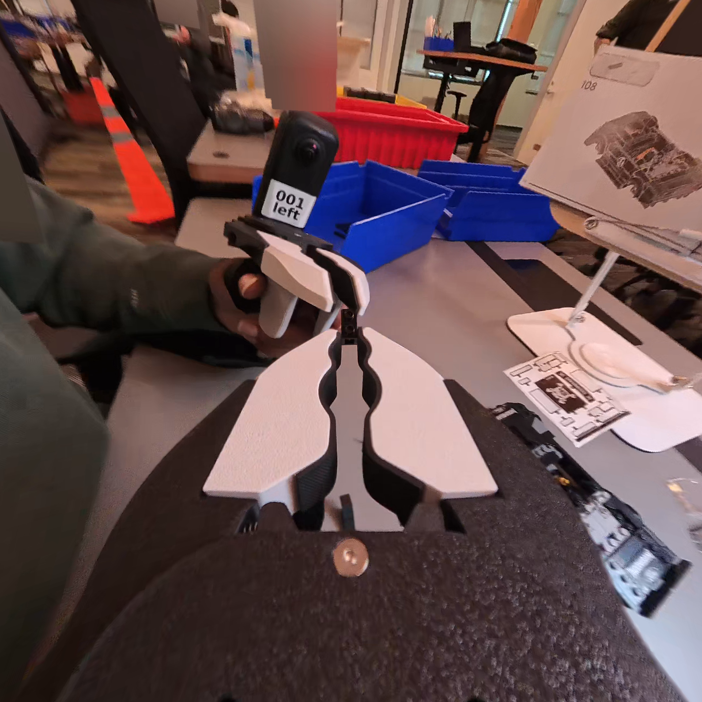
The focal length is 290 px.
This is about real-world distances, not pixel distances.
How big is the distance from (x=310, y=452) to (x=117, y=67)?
1.076 metres

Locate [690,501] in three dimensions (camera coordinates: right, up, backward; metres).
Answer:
(0.318, -0.141, -0.276)

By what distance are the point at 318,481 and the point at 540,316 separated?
1.641 feet

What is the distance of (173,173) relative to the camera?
32.74 inches

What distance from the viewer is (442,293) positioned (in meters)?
0.481

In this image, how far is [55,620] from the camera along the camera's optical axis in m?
0.174

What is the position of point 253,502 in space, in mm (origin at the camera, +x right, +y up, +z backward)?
(-21, -32, -62)

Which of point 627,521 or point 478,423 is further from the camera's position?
point 627,521

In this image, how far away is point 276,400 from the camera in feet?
0.287

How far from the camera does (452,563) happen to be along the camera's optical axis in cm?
4.9

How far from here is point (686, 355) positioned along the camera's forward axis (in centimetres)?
44.0

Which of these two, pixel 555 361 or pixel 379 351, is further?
pixel 555 361

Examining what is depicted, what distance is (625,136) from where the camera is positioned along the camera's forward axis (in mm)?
285

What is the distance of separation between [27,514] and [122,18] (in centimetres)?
116.6

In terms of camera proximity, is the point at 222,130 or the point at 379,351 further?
the point at 222,130

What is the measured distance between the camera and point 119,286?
0.929ft

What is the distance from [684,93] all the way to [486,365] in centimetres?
29.3

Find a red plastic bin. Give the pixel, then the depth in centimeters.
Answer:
(395,133), 70.4 centimeters
